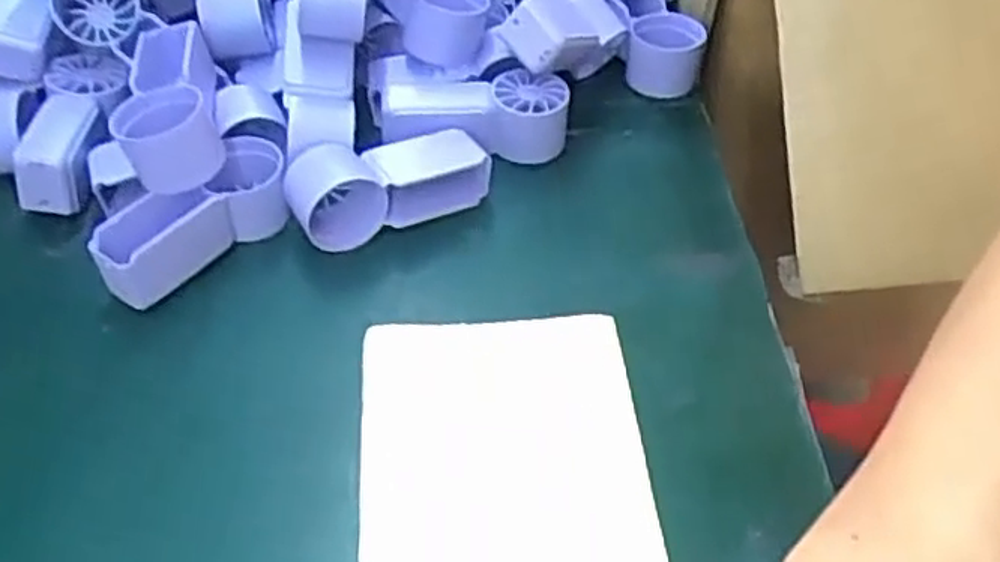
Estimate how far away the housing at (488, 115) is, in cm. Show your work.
Endpoints: (380, 97), (567, 124)
Actual span: about 9.3 cm
Span in the image = sqrt((567 - 380)^2 + (124 - 97)^2) = 189 px
Focal length: about 960 px
Depth = focal length * actual span / span in the image = 960 * 9.3 / 189 = 47.2 cm
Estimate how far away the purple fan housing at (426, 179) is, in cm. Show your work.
Endpoints: (387, 189), (491, 159)
Actual span: about 5.0 cm
Span in the image = sqrt((491 - 387)^2 + (189 - 159)^2) = 108 px
Depth = focal length * actual span / span in the image = 960 * 5.0 / 108 = 44.4 cm
